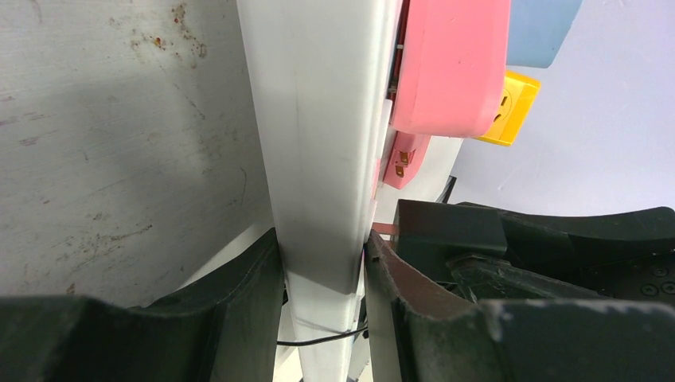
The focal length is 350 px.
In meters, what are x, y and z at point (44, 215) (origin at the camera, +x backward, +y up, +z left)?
(-0.078, -0.005, 0.067)

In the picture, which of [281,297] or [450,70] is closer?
[450,70]

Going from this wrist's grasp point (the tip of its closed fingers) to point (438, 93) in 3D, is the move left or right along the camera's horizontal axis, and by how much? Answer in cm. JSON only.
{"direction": "right", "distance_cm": 3.5}

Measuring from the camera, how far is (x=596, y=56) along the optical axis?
1.785 feet

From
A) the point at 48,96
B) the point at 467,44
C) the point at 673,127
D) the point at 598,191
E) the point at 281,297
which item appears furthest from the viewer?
the point at 598,191

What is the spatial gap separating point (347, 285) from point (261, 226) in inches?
2.13

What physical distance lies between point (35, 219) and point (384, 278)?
0.083m

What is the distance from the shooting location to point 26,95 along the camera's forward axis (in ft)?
0.217

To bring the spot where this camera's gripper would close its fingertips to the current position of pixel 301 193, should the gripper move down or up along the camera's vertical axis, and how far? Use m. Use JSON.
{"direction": "up", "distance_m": 0.017}

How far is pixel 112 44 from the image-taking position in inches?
2.96

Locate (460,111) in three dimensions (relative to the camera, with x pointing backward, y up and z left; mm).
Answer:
(-103, 25, -37)

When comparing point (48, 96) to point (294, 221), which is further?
point (294, 221)

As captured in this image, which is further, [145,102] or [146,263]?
[146,263]

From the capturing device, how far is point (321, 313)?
0.153m

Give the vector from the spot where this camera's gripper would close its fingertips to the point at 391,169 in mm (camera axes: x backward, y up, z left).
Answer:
(-142, 39, -52)

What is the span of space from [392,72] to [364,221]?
45 millimetres

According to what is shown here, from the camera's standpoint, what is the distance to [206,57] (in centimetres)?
9.7

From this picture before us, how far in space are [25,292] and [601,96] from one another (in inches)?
28.68

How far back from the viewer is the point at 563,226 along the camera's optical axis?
183mm

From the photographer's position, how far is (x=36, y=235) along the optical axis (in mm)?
79

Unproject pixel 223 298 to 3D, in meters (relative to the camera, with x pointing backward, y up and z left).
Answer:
(-0.074, -0.022, 0.024)

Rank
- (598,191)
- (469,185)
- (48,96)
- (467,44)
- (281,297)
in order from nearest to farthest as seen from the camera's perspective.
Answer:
(48,96)
(467,44)
(281,297)
(598,191)
(469,185)

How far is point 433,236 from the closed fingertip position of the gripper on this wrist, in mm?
50

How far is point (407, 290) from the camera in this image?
8.1 centimetres

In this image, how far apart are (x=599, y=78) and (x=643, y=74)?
5.3cm

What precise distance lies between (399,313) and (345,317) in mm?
93

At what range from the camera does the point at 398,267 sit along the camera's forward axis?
98mm
